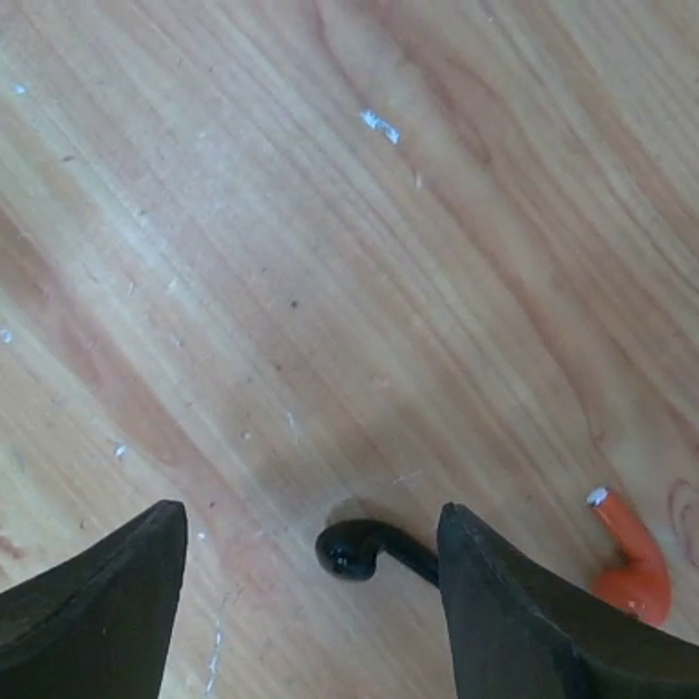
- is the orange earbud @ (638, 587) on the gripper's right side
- Yes.
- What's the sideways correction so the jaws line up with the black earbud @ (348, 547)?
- The lateral move that lines the hand up with the black earbud @ (348, 547) is 0.3 in to the right.
